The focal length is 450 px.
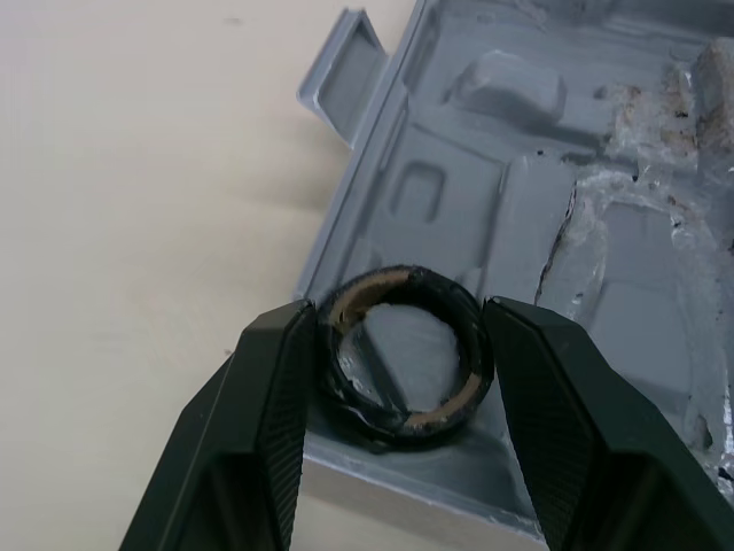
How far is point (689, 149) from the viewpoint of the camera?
14.1 cm

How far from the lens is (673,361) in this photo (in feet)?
0.37

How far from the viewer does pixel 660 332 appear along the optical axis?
116 millimetres

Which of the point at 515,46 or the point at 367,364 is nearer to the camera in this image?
the point at 367,364

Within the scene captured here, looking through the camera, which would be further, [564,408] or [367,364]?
[367,364]

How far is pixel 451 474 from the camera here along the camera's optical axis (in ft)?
0.30

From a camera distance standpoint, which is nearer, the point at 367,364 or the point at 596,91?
the point at 367,364

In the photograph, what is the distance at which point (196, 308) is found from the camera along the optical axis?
0.14m

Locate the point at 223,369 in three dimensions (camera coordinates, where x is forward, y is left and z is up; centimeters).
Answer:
(7.7, 2.5, -1.6)

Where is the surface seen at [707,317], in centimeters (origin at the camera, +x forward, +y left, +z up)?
(11.8, -9.0, -1.1)

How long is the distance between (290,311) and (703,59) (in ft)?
0.55

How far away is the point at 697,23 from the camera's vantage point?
0.17m

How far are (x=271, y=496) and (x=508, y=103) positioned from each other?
0.432ft

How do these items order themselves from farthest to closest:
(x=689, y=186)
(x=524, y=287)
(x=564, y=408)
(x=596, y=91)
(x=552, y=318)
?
(x=596, y=91)
(x=689, y=186)
(x=524, y=287)
(x=552, y=318)
(x=564, y=408)

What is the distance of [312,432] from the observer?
97 mm

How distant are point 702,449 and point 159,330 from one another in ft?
0.48

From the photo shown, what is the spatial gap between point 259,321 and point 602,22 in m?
0.17

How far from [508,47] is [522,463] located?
14.8 centimetres

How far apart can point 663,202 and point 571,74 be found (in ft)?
0.19

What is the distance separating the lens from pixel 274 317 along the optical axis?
98 millimetres

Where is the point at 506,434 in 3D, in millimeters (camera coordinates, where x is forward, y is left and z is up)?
(101, -31, -36)

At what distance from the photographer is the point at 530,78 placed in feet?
0.47

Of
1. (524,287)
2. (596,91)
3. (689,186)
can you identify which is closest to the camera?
(524,287)
